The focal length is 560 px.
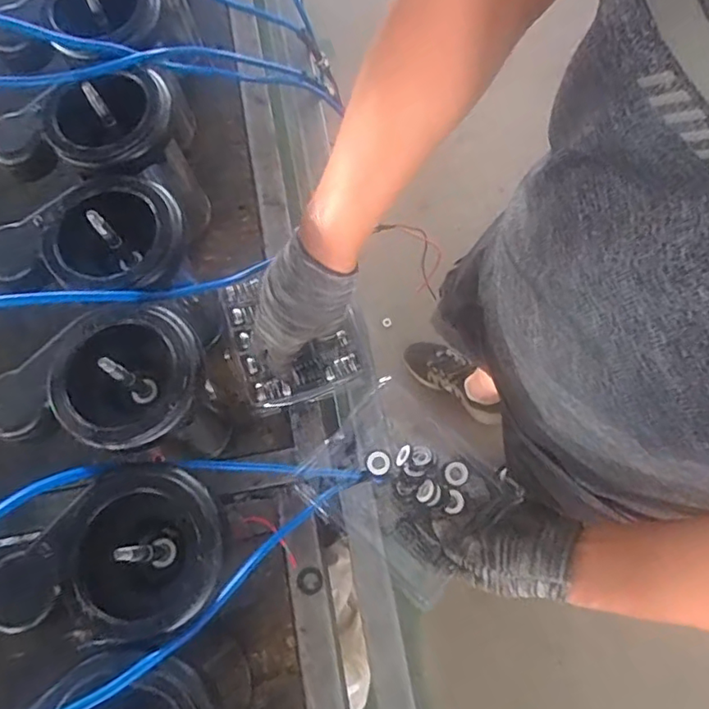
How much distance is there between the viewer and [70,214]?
1.574 feet

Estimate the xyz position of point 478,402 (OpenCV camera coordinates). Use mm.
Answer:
(289, 112, 1302)

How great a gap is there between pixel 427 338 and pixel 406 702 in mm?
1067

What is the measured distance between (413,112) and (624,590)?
0.405m

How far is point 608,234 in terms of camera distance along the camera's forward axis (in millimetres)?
298

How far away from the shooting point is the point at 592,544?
1.522 feet

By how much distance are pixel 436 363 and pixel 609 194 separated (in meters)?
1.082

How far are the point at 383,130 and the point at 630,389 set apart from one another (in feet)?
0.872

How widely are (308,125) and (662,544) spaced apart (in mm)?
613

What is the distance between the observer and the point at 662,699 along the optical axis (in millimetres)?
1741

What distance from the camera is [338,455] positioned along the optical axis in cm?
57.8

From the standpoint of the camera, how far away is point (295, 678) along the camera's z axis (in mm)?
527

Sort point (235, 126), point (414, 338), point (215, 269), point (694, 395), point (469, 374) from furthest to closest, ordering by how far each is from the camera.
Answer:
point (414, 338) → point (469, 374) → point (235, 126) → point (215, 269) → point (694, 395)

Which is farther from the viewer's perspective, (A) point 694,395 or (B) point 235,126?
(B) point 235,126

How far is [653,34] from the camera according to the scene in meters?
0.219

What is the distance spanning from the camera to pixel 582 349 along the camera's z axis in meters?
0.337

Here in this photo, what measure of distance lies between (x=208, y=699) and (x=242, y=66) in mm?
653

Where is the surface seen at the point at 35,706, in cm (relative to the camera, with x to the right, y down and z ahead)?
(-21.3, 23.5, 37.1)

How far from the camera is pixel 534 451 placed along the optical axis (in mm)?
574

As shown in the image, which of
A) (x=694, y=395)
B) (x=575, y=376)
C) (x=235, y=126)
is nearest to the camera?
(x=694, y=395)

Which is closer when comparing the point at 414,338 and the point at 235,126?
the point at 235,126

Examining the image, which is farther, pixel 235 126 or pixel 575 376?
pixel 235 126

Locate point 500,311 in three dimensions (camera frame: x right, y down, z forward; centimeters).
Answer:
(10.9, -3.2, 41.4)
